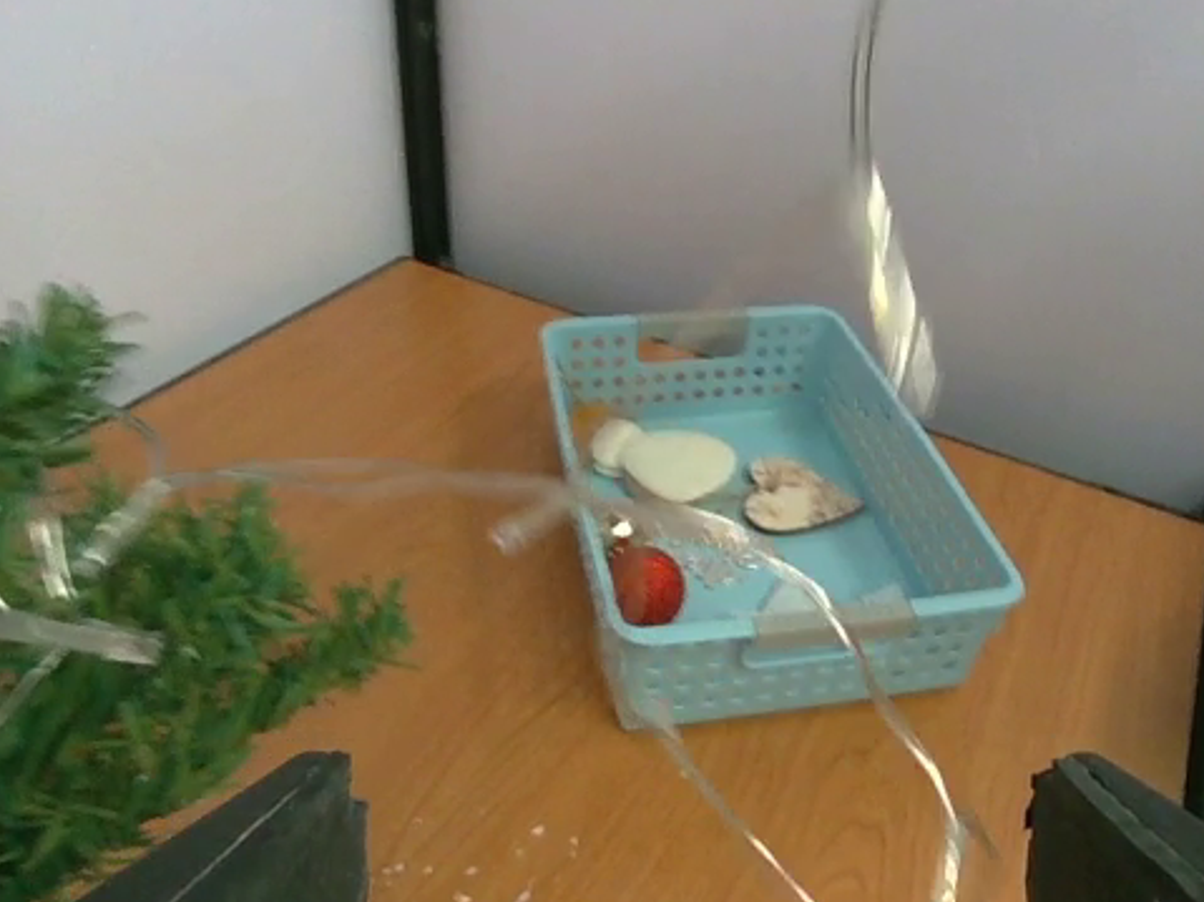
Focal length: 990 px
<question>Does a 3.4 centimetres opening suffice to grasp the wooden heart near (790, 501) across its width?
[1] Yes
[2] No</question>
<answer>[2] No</answer>
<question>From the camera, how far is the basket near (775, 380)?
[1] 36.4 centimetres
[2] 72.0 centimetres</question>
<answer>[2] 72.0 centimetres</answer>
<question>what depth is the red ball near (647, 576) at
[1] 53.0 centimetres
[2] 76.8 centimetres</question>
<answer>[1] 53.0 centimetres</answer>
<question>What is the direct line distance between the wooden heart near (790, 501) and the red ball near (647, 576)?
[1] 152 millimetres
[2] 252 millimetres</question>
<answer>[1] 152 millimetres</answer>
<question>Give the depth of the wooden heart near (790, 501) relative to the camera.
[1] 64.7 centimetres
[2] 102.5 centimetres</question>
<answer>[1] 64.7 centimetres</answer>
